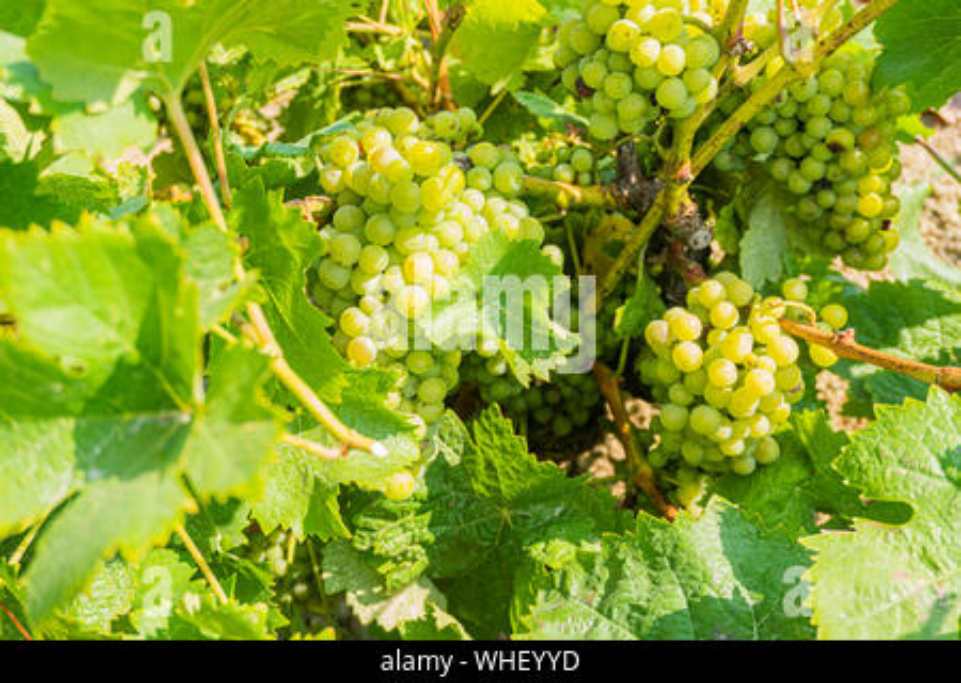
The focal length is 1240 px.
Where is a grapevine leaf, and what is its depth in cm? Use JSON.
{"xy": [669, 583], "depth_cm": 52.5}
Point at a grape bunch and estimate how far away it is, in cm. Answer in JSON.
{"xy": [406, 242], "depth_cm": 55.3}
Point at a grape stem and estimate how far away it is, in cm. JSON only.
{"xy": [255, 308], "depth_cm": 45.9}
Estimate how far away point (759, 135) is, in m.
0.617
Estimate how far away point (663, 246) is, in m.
0.661
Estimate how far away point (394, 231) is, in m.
0.554
